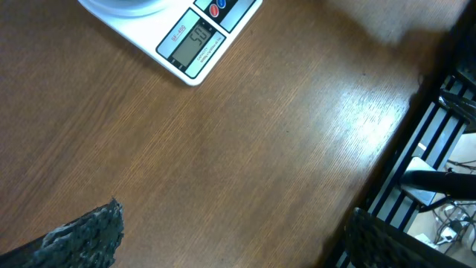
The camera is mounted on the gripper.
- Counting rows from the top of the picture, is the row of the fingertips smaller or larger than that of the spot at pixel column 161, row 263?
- smaller
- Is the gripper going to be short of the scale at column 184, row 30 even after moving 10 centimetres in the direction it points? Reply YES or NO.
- YES
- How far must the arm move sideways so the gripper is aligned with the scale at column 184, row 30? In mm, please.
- left 64 millimetres
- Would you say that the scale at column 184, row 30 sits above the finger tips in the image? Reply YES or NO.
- YES
